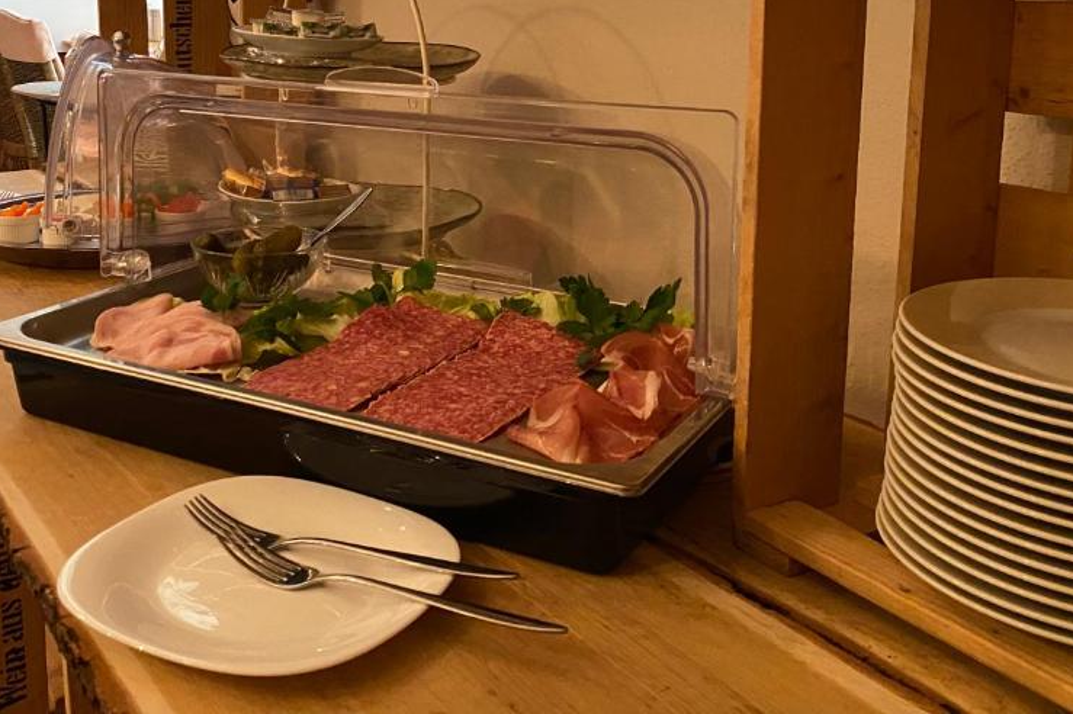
The direct distance between the clear plastic dome cover seen at (415, 177) and the oval serving plate seen at (235, 605) works out to 51.3 centimetres.
The direct distance between the fork on plate seen at (315, 578) and the black serving tray seen at (352, 441) works out to 9.5 centimetres.
Regardless of how they appear in the image, the bigger of the clear plastic dome cover and the fork on plate seen at (315, 578) is the clear plastic dome cover.
In real life, the oval serving plate seen at (235, 605) is about 20.8 centimetres long.
Measured from the camera, the closer of the clear plastic dome cover and the fork on plate seen at (315, 578) is the fork on plate.
